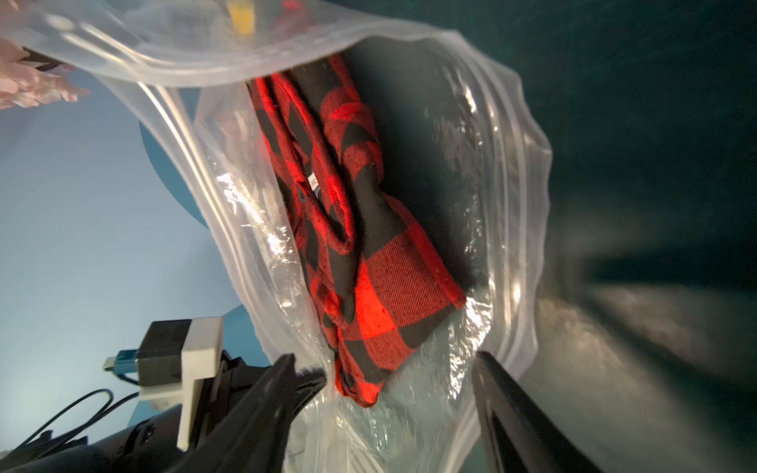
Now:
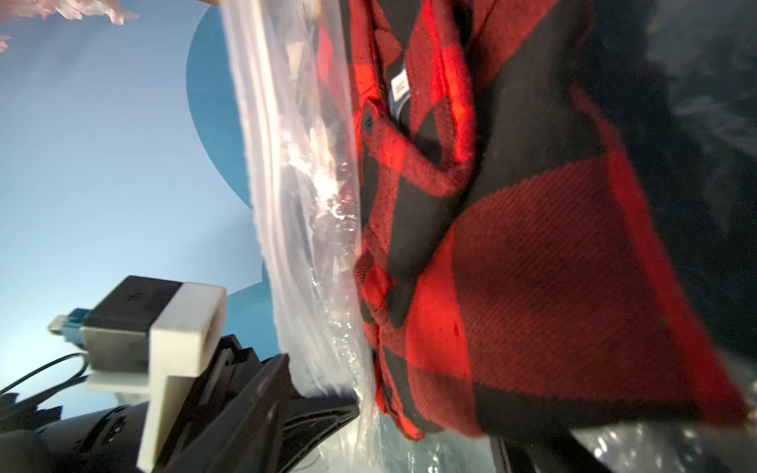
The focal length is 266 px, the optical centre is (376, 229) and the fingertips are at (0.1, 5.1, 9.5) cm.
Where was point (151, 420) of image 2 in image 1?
[185, 412]
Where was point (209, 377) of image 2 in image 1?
[214, 382]
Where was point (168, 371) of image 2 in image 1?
[195, 376]
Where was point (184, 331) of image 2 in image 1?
[203, 349]
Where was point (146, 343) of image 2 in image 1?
[179, 362]
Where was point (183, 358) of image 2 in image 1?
[204, 366]
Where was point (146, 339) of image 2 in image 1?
[179, 359]
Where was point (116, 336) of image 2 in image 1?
[159, 361]
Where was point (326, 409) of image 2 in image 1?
[304, 383]
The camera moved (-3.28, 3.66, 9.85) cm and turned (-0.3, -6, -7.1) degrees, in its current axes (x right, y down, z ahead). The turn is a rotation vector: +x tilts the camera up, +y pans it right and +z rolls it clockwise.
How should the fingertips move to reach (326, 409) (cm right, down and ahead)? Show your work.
Same point in image 1: (304, 383)
Lens distortion: small, but non-square pixels can throw off triangulation
Estimated depth ≈ 16.7 cm
Right of the camera ≈ -3.2 cm
Down from the camera ≈ 10.6 cm
From the fingertips = (right, down, depth) − fingertips = (-3.2, 10.6, 16.7) − (0.1, 5.1, 9.5) = (-3.3, 5.5, 7.2) cm
Is that point where the fingertips would close? no
